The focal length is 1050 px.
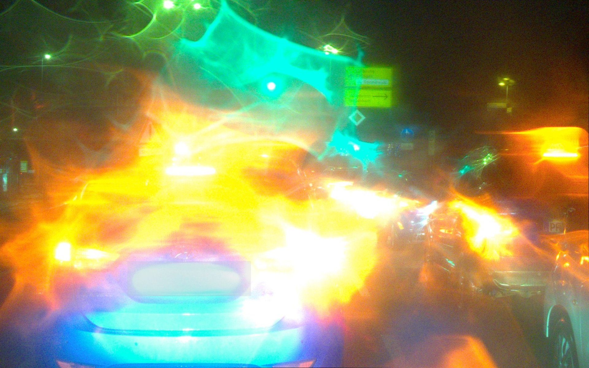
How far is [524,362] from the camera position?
838 cm

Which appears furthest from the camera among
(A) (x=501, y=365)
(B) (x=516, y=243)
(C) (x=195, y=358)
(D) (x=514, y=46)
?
(D) (x=514, y=46)

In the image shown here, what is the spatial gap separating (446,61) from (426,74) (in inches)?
44.1

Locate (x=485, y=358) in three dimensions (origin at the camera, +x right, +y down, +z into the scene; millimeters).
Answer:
(1574, 1444, 8567)

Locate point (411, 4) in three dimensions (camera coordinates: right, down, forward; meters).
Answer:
(5.55, -8.18, 49.22)

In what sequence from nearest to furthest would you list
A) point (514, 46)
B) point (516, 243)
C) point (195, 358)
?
point (195, 358), point (516, 243), point (514, 46)

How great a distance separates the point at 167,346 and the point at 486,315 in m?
4.96

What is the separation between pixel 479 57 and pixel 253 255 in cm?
4489

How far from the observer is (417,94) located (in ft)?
163

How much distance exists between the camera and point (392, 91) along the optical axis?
4982 centimetres

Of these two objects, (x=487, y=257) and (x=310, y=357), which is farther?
(x=487, y=257)

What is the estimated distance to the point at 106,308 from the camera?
563 centimetres

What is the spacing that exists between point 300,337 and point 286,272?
35cm

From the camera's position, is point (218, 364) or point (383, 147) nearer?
point (218, 364)

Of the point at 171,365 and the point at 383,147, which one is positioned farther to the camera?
the point at 383,147

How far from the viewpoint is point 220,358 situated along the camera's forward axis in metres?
5.53

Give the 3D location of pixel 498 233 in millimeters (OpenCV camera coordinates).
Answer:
(1970, 504, 10049)

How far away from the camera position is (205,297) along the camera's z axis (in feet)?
18.2

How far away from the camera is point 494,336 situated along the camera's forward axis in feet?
31.8

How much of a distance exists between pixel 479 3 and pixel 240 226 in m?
44.9

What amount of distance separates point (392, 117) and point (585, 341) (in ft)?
145

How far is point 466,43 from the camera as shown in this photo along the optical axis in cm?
4918

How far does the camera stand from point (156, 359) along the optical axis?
18.1 ft
